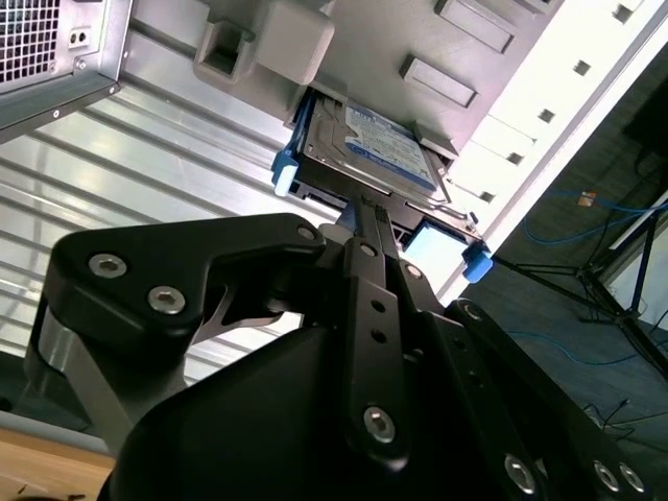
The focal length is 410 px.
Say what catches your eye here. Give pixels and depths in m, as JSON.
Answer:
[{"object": "disk", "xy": [376, 150], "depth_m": 0.236}]

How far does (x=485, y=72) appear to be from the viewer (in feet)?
0.993

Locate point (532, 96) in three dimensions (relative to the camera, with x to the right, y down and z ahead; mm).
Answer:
(156, -118, 320)

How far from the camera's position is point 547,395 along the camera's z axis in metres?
0.096

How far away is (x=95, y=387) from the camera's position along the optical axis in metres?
0.071

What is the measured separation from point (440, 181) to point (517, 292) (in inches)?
52.12

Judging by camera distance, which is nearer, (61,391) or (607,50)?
(61,391)

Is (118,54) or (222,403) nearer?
(222,403)

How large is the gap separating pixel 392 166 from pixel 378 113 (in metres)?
0.111

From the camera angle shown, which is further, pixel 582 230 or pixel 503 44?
pixel 582 230

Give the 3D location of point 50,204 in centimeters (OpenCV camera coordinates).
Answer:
(-26.3, -4.1, 38.1)

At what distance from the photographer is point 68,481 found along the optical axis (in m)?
0.846

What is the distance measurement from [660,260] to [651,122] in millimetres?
393

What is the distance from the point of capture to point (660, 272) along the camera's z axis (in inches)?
47.57

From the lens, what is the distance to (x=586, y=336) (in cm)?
152.6

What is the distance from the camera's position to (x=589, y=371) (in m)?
1.626

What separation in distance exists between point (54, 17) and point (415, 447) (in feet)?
0.968

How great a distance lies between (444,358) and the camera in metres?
0.087
